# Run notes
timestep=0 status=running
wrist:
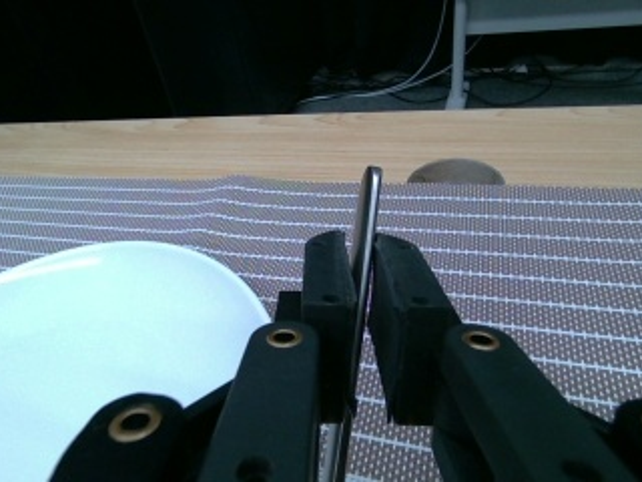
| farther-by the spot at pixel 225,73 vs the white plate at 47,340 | 1.16 m. |
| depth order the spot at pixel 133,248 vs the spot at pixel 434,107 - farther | The spot at pixel 434,107. |
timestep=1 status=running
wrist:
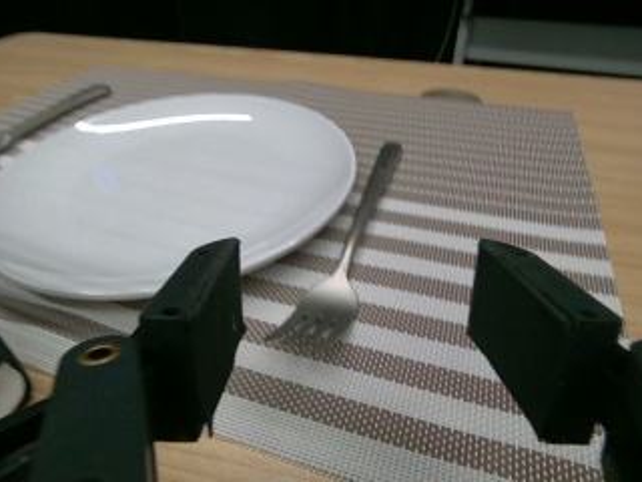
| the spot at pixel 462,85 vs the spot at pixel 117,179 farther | The spot at pixel 462,85. |
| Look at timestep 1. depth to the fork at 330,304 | 0.17 m. |
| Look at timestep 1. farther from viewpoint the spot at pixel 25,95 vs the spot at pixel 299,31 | The spot at pixel 299,31. |
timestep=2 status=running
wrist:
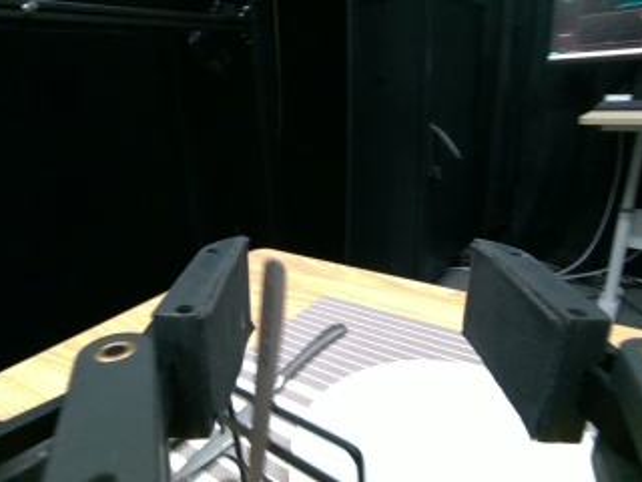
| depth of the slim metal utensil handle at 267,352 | 0.15 m. |
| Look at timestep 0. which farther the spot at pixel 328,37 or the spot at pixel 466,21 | The spot at pixel 328,37. |
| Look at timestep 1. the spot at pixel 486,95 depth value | 0.35 m. |
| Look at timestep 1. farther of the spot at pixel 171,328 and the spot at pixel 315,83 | The spot at pixel 315,83. |
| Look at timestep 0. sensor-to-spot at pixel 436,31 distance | 1.65 m. |
